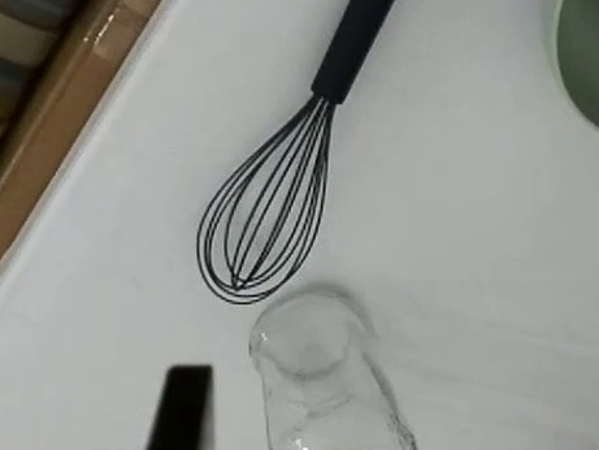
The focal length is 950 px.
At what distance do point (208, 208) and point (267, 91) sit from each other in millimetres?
86

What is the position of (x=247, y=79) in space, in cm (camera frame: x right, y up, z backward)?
(-3.1, 8.7, -58.4)

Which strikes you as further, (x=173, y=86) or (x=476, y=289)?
(x=476, y=289)

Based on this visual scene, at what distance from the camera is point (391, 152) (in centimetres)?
61.9

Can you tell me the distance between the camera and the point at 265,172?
24.09 inches

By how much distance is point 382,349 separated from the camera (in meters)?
0.694

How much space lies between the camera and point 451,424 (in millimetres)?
740

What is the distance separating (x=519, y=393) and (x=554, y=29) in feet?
1.046

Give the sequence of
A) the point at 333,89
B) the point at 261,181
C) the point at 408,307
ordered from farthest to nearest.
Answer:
the point at 408,307 → the point at 261,181 → the point at 333,89

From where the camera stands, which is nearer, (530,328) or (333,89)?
(333,89)

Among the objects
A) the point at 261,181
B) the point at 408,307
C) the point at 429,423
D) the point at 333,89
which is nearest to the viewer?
the point at 333,89

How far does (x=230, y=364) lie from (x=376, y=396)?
15.7 cm

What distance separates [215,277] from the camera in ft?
2.038

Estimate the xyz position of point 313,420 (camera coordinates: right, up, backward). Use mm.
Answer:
(8, -115, -550)

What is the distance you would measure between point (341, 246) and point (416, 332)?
0.315 ft

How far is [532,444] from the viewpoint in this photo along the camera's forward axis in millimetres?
761

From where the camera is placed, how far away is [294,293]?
2.167 ft

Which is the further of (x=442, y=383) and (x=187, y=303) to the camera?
(x=442, y=383)

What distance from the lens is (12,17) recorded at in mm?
598

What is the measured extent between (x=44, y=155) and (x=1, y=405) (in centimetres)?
18.6

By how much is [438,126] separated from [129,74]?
196 mm

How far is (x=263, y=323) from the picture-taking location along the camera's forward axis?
2.167ft

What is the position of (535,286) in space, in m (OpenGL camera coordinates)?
(0.171, -0.045, -0.685)
